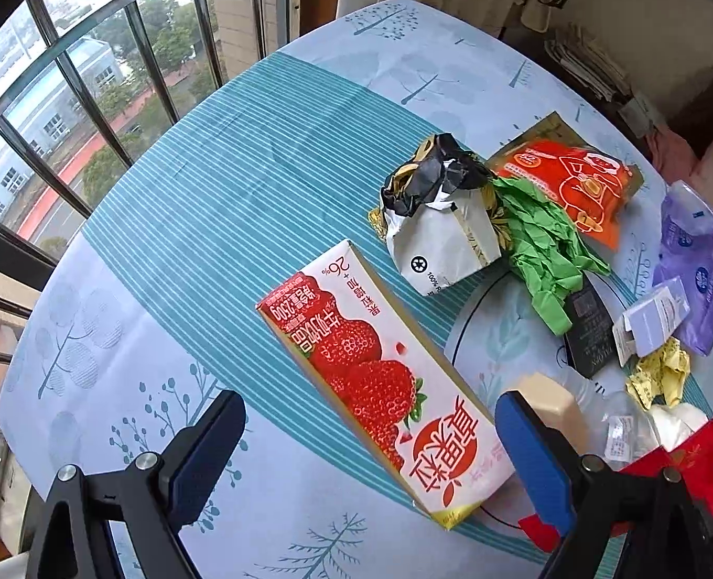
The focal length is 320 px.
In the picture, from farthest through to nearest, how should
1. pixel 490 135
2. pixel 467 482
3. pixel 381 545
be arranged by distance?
pixel 490 135, pixel 381 545, pixel 467 482

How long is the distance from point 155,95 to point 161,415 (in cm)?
53.4

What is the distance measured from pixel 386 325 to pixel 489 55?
13.51 inches

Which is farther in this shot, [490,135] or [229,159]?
[490,135]

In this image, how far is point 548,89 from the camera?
10.57 inches

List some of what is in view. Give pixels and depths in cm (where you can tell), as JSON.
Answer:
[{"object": "strawberry drink carton", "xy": [368, 376], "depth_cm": 12.6}, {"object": "blue tree-print cloth", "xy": [169, 245], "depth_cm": 17.5}, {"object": "orange snack bag", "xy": [572, 182], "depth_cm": 19.1}, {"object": "barred window", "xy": [53, 83]}, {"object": "crumpled black-and-white bag", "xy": [436, 214], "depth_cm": 14.7}]

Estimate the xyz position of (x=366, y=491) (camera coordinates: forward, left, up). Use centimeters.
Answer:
(14.7, -0.5, -10.7)

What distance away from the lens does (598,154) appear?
211 millimetres

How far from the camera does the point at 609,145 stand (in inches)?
10.15

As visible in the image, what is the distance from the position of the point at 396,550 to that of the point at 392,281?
158 millimetres

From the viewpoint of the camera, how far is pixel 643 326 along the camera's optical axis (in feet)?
0.503

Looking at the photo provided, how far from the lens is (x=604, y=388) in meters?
0.176

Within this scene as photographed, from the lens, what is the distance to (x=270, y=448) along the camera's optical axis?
150 mm

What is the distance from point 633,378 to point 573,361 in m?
0.061

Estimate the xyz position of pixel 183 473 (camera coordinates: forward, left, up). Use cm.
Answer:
(6.4, 4.5, -4.7)

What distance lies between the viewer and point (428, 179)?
148mm

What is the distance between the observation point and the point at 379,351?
129 millimetres

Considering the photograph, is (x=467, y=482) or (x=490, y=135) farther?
(x=490, y=135)
